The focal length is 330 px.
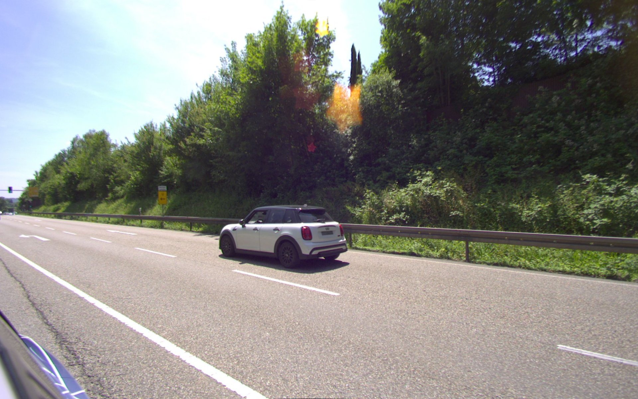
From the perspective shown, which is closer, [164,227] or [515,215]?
[515,215]

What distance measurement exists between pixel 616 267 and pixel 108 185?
51.2 meters

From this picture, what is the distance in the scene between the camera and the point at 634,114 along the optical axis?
1064cm

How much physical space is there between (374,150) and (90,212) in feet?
130

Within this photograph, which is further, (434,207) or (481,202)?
(434,207)

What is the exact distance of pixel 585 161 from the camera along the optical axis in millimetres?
10338

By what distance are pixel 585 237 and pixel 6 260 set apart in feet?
47.4

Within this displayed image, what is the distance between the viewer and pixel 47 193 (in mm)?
71443

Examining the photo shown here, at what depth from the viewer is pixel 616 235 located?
6863mm

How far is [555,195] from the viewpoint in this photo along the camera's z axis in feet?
31.7

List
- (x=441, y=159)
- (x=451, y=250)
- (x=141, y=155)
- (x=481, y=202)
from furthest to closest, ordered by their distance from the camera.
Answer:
1. (x=141, y=155)
2. (x=441, y=159)
3. (x=481, y=202)
4. (x=451, y=250)

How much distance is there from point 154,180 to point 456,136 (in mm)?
27267

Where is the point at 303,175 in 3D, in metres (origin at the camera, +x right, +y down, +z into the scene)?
(-0.59, -1.28, 19.36)

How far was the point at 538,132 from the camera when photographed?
42.2ft

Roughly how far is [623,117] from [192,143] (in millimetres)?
23848

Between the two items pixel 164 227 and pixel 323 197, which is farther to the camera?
pixel 164 227

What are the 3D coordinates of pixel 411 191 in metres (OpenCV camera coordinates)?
(3.63, -0.26, 12.33)

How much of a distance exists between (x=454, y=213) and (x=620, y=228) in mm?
4137

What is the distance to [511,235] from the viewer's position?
27.0ft

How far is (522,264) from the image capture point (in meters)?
8.07

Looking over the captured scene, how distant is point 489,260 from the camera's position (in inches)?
336

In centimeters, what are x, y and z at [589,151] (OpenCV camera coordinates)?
(878, -144, 1055)

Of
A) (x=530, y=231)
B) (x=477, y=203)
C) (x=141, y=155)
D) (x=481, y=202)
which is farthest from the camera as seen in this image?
(x=141, y=155)
